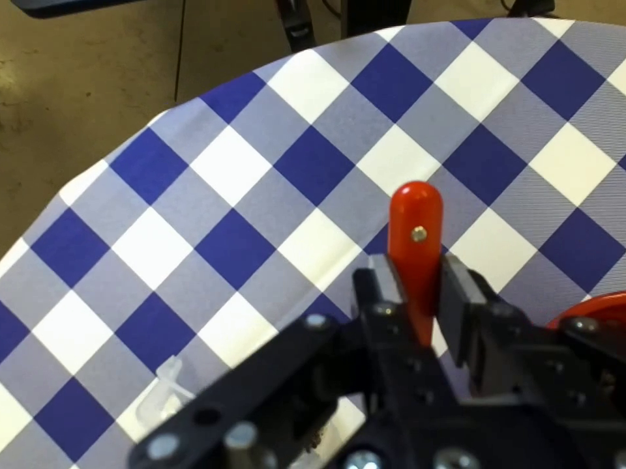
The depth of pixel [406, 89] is 340 mm.
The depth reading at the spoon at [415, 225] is 160 mm.
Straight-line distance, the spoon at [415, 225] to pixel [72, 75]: 1241 mm.
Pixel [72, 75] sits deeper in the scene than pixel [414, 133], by 830 mm.
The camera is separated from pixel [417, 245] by 162 mm.
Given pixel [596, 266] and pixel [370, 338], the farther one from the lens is pixel [596, 266].
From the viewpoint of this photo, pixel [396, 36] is 342 mm away.
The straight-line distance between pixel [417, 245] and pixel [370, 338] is 56 mm.
